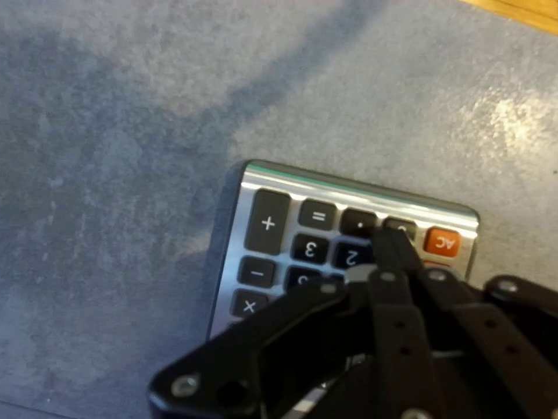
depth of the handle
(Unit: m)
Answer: not found
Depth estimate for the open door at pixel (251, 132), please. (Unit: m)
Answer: can't see any open door
Work out how far the spot at (57, 380) is from the camera's viewpoint. (Unit: m)
Answer: 0.198
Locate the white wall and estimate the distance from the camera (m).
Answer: not in the image
What distance separates the dark decimal-point button at pixel (359, 223) from the spot at (522, 53)? (Unit: m)
Answer: 0.100
Say the depth of the spot at (96, 293). (Unit: m)
Answer: 0.192
At which pixel can you see the orange AC button, and how far away, in m?
Answer: (442, 242), 0.173 m
Where in the image do you see the flat rectangular silver-grey calculator, and how far from the camera (in m)?
Answer: (331, 237), 0.173 m
